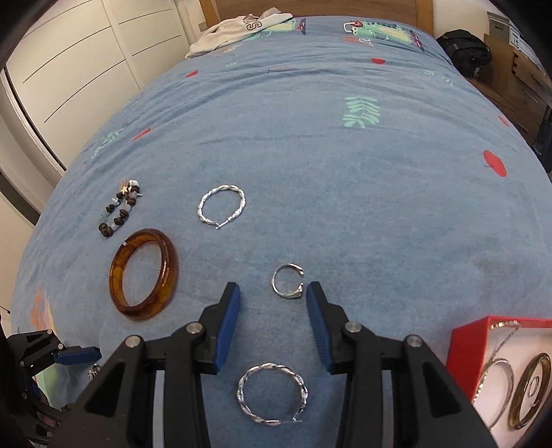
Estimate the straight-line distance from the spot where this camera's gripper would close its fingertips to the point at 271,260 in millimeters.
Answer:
20

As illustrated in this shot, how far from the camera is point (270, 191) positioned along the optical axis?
6.53 inches

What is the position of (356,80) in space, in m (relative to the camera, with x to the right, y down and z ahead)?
(0.144, -0.261, 0.273)

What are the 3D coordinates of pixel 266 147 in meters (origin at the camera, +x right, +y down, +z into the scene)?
(-0.006, -0.084, 0.197)

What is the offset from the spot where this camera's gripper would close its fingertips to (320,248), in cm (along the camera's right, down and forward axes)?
(2.9, -2.6, 0.4)

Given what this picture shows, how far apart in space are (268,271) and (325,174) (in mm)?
92

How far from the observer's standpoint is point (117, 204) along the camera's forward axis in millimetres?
208

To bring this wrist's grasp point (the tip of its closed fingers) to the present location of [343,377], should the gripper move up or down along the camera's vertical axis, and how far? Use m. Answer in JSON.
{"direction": "down", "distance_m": 0.041}

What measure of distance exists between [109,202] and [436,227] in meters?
0.350

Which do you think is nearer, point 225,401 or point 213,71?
point 225,401

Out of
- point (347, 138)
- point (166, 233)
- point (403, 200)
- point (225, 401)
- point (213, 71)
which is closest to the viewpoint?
point (225, 401)

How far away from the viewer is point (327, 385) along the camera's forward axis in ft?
0.293

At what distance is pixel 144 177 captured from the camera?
21.8 cm

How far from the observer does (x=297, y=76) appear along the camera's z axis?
305mm

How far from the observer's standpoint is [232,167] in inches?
7.45

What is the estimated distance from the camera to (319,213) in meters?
0.148

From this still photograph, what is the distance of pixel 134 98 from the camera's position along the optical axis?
557 millimetres

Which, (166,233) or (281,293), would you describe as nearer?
(281,293)

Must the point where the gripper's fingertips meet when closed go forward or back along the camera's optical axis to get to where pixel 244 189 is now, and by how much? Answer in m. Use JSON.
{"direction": "forward", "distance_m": 0.042}

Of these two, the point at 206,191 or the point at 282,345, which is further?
the point at 206,191

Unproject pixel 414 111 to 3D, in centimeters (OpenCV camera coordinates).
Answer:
(19.9, -17.0, 21.2)

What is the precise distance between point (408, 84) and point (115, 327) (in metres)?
0.545

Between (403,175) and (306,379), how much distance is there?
17.1 cm

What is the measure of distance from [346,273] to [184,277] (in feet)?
0.359

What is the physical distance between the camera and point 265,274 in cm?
13.1

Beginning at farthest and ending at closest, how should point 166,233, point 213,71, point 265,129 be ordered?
1. point 213,71
2. point 265,129
3. point 166,233

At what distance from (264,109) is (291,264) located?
0.708 feet
